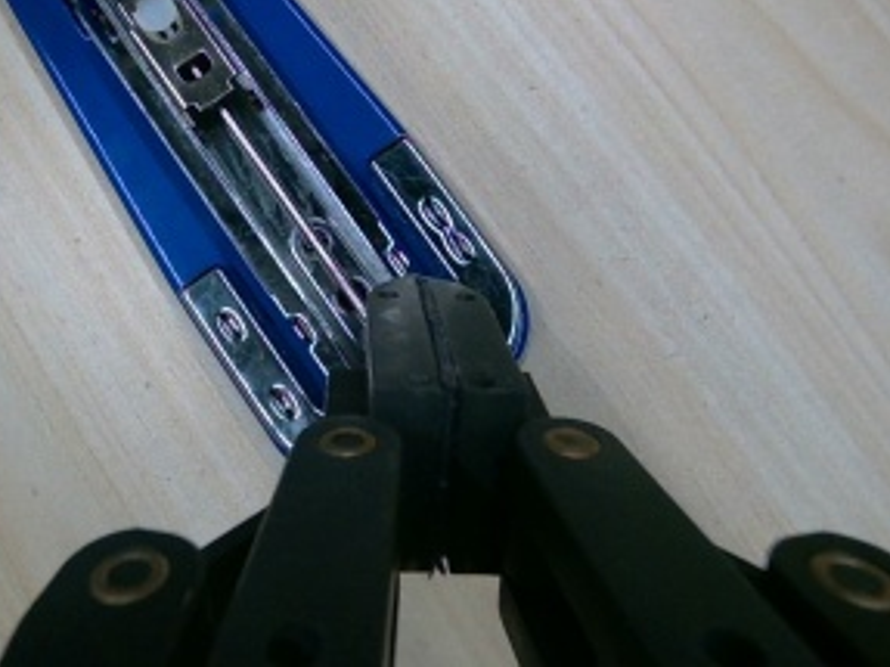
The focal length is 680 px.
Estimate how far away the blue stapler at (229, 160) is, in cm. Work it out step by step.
Real size ≈ 5.3 cm
Endpoints: (135, 223), (355, 78)
Size in the image = sqrt((355 - 135)^2 + (223 - 78)^2) = 263 px
Depth = focal length * real size / size in the image = 680 * 5.3 / 263 = 13.7 cm
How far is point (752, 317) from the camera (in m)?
0.138
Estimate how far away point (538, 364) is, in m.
0.139
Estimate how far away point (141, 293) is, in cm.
14.4
